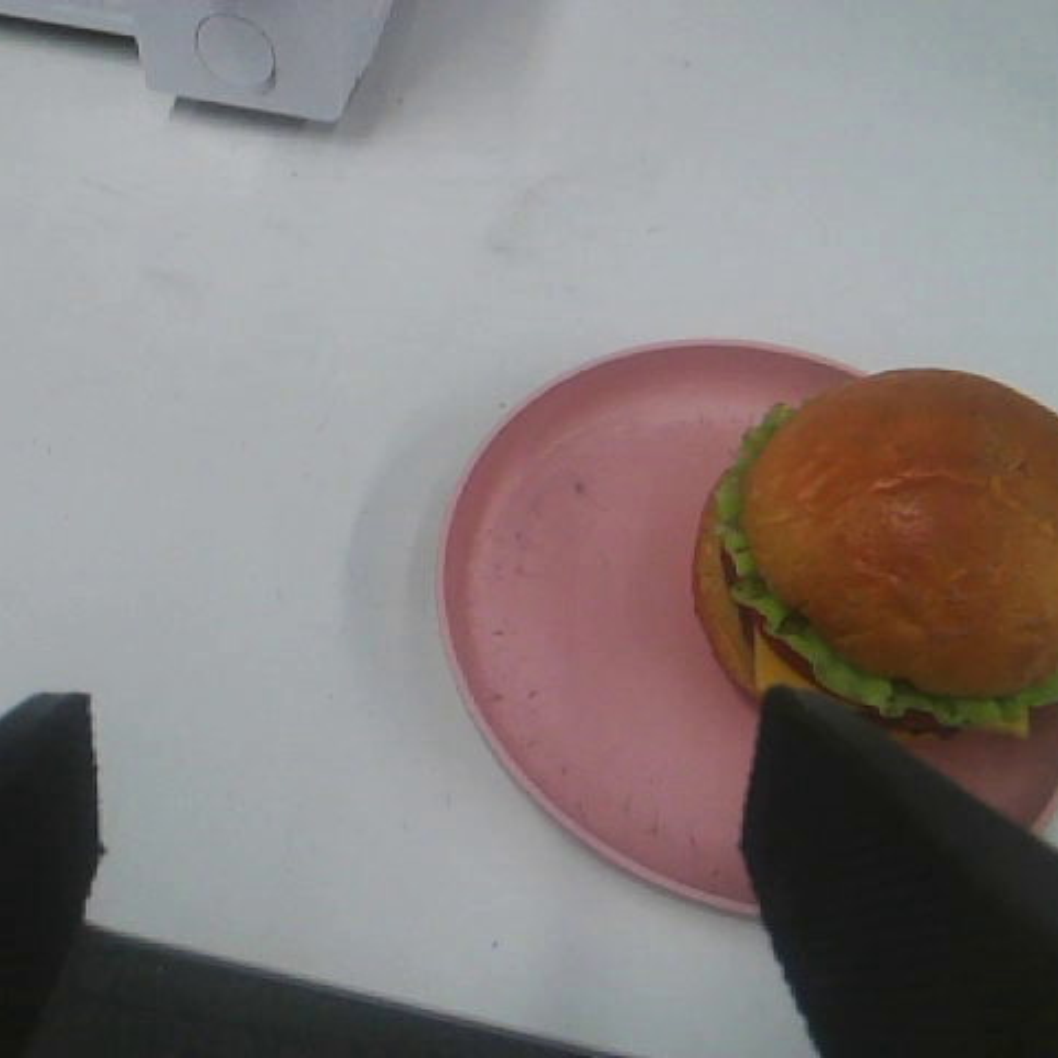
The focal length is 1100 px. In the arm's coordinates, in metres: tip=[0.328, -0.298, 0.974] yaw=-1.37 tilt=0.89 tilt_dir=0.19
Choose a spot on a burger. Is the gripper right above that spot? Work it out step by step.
Burger: at (918, 554)
Going straight down, the gripper lands at: (384, 997)
Error right in the image ≈ 0.133 m
Error up in the image ≈ 0.093 m
Image right, in the arm's axes = (cos(yaw), sin(yaw)) = (cos(-1.37), sin(-1.37)) = (0.199, -0.980)
Image up, in the arm's axes = (-sin(yaw), cos(yaw)) = (0.980, 0.199)
Move = error right × image right + error up × image up = 0.133 × (0.199, -0.980) + 0.093 × (0.980, 0.199) = (0.118, -0.112) m
Goal = tip + move = (0.328, -0.298) + (0.118, -0.112) = (0.446, -0.410) m
Length of the move = √(0.118² + (-0.112)²) = 0.163 m
Lined up (within 0.02 m)? 0.163 ≥ 0.02, so no
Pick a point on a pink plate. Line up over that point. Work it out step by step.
Pink plate: at (598, 640)
Going straight down, the gripper lands at: (384, 997)
Error right in the image ≈ 0.071 m
Error up in the image ≈ 0.110 m
Image right, in the arm's axes = (cos(yaw), sin(yaw)) = (cos(-1.37), sin(-1.37)) = (0.199, -0.980)
Image up, in the arm's axes = (-sin(yaw), cos(yaw)) = (0.980, 0.199)
Move = error right × image right + error up × image up = 0.071 × (0.199, -0.980) + 0.110 × (0.980, 0.199) = (0.122, -0.048) m
Goal = tip + move = (0.328, -0.298) + (0.122, -0.048) = (0.450, -0.346) m
Length of the move = √(0.122² + (-0.048)²) = 0.131 m
Lined up before the move (within 0.02 m)? 0.131 ≥ 0.02, so no
